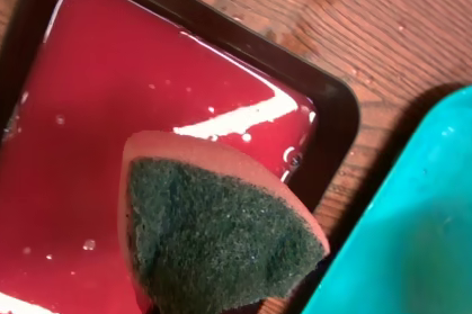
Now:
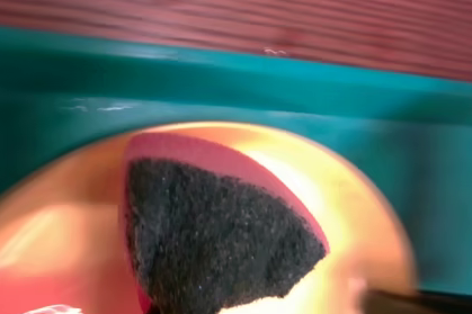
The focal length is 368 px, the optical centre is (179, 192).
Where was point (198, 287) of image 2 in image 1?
moved
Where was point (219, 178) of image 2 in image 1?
moved
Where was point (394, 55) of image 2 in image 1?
out of view
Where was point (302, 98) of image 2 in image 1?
out of view
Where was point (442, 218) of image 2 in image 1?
out of view
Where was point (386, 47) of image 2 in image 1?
out of view
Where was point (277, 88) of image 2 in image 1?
out of view
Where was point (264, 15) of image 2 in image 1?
out of view
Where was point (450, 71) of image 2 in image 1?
out of view
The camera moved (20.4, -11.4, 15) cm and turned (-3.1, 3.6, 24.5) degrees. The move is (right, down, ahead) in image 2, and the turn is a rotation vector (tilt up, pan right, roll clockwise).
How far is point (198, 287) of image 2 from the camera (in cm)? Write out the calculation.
In image 1: it moved, so can't triangulate
Depth by eye ≈ 7.7 cm
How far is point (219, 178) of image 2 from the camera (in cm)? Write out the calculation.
In image 1: it moved, so can't triangulate
Depth by eye ≈ 8.1 cm
